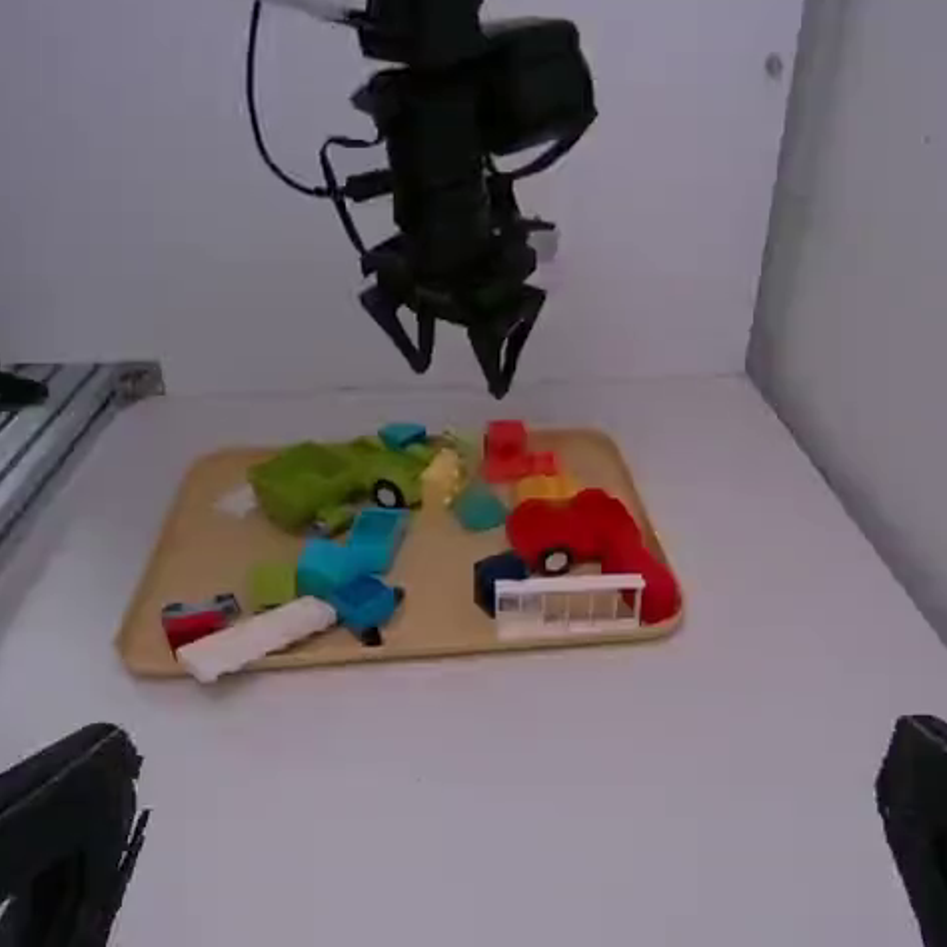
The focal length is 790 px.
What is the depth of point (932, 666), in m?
0.505
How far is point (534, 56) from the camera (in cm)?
44.9
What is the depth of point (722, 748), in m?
0.452
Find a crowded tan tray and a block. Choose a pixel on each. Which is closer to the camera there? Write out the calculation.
Crowded tan tray: pixel (206, 552), depth ≈ 59.4 cm
Block: pixel (508, 566), depth ≈ 53.4 cm
Compare the depths: 53.4 < 59.4
Answer: block
